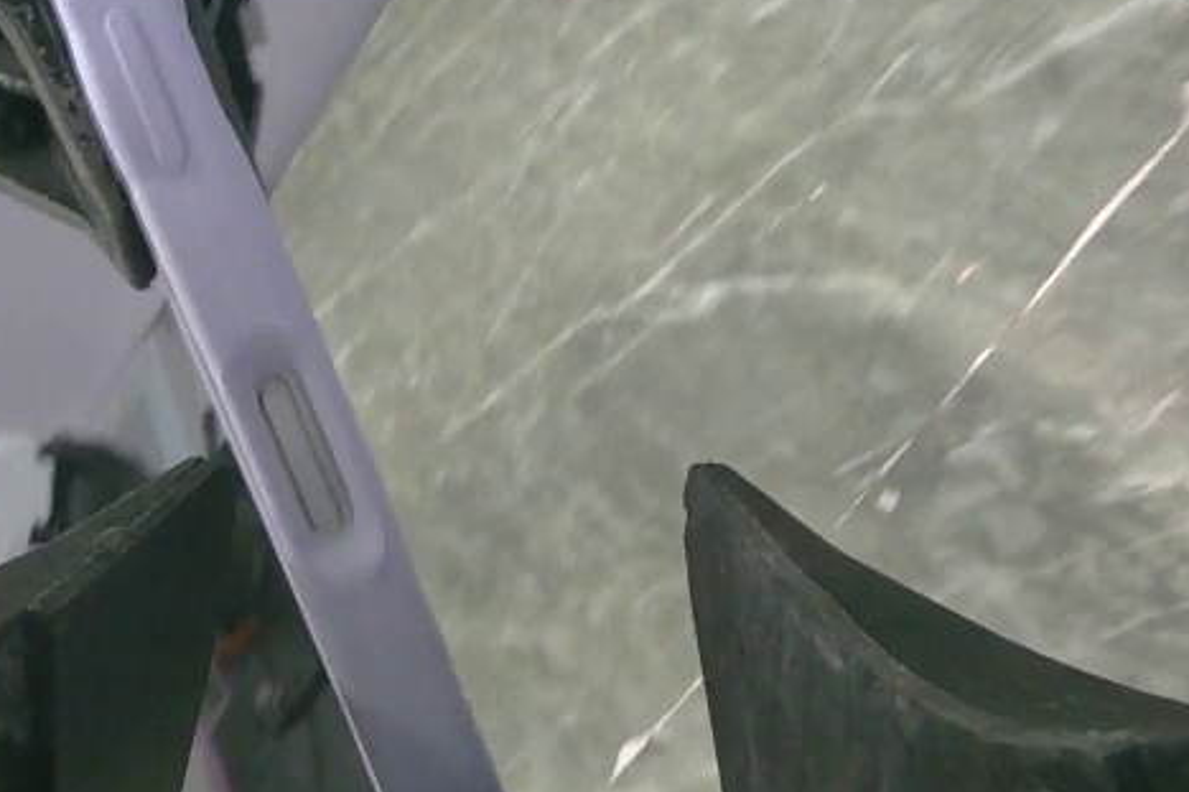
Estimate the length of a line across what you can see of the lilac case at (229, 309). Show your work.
Real span: about 1.3 cm
Edge pixels: (181, 329), (300, 282)
Span in pixels = sqrt((300 - 181)^2 + (329 - 282)^2) = 128 px
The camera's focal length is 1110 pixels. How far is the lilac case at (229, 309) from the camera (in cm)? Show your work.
Depth = focal length * real span / span in pixels = 1110 * 1.3 / 128 = 11.3 cm
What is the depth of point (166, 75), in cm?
11.7
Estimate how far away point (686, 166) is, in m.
0.492
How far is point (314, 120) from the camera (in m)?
0.807
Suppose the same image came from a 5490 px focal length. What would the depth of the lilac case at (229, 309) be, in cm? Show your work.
Depth = focal length * real span / span in pixels = 5490 * 1.3 / 128 = 55.8 cm
